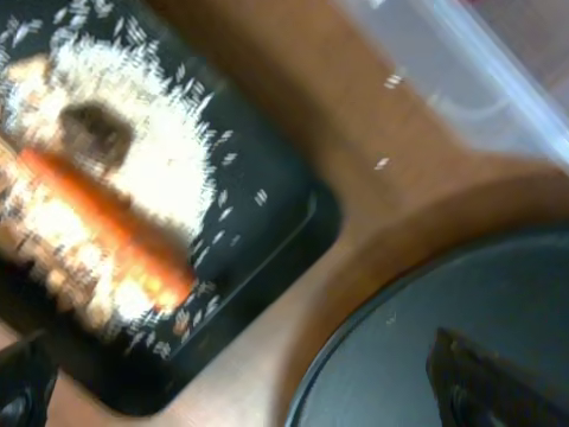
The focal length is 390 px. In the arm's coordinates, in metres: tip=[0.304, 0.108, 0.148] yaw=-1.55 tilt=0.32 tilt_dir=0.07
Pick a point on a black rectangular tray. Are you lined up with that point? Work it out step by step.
Black rectangular tray: pixel (282, 230)
Spot straight below the gripper: (249, 233)
Error right in the picture ≈ 0.021 m
Error up in the picture ≈ 0.002 m
Picture right, in the arm's axes = (cos(yaw), sin(yaw)) = (cos(-1.55), sin(-1.55)) = (0.021, -1.000)
Picture up, in the arm's axes = (-sin(yaw), cos(yaw)) = (1.000, 0.021)
Move = error right × picture right + error up × picture up = 0.021 × (0.021, -1.000) + 0.002 × (1.000, 0.021) = (0.002, -0.021) m
New position = tip + move = (0.304, 0.108) + (0.002, -0.021) = (0.306, 0.087) m
Distance to move = √(0.002² + (-0.021)²) = 0.021 m
Lined up (within 0.02 m)? 0.021 ≥ 0.02, so no
